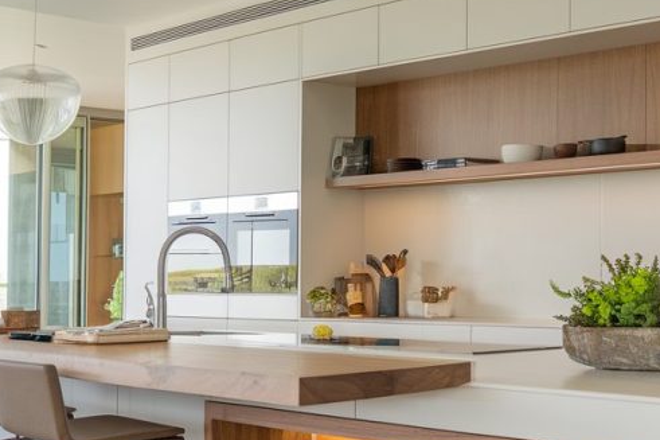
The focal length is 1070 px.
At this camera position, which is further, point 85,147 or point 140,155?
point 85,147

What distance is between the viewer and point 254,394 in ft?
7.61

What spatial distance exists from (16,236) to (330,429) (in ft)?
24.9

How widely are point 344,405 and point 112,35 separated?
566 cm

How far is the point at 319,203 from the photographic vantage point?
6.07 meters

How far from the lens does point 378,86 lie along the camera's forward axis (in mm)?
6216

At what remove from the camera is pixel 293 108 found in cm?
604

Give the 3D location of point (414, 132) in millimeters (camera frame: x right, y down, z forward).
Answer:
(478, -488, 6004)

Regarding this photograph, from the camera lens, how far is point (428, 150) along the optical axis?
19.4ft

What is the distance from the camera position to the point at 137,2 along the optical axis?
645cm

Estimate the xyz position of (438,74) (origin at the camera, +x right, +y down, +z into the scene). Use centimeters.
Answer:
(59, -78, 581)

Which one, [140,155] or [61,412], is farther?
[140,155]

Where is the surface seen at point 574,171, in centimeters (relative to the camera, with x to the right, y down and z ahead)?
(117, -23, 504)

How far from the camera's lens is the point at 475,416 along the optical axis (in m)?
2.32

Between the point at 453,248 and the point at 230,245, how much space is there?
1.41 m

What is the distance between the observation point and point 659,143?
193 inches

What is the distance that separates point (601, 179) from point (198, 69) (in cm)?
274

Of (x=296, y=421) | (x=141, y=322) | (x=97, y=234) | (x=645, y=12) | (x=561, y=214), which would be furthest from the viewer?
(x=97, y=234)

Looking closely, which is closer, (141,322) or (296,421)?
(296,421)

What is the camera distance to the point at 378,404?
2.56 m

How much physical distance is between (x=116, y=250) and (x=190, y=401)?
23.9 ft

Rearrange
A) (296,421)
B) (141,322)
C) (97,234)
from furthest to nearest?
(97,234)
(141,322)
(296,421)

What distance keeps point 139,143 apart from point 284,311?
179 centimetres
